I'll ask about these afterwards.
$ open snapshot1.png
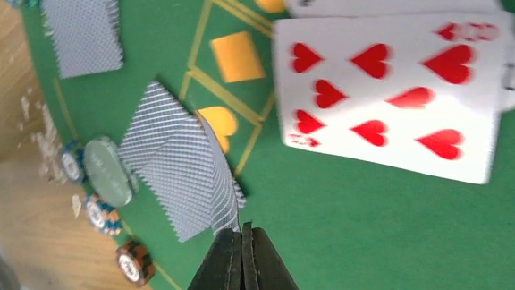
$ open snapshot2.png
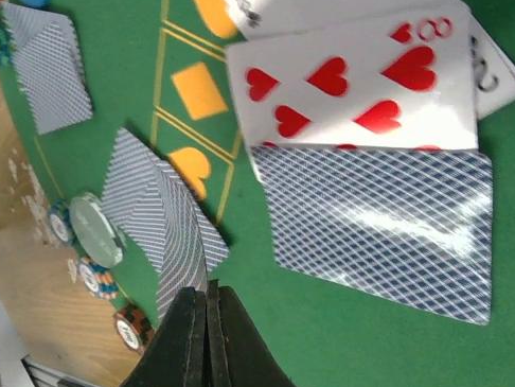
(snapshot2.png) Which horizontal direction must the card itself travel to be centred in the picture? left
